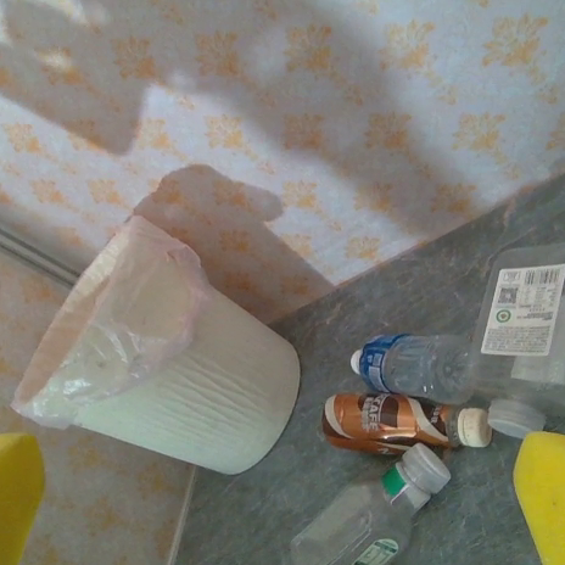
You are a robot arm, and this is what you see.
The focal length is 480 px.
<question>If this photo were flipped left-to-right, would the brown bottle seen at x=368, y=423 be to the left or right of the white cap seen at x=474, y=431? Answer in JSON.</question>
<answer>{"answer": "right"}</answer>
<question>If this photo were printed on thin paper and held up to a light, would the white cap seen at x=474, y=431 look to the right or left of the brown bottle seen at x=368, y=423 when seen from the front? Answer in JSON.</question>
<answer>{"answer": "right"}</answer>
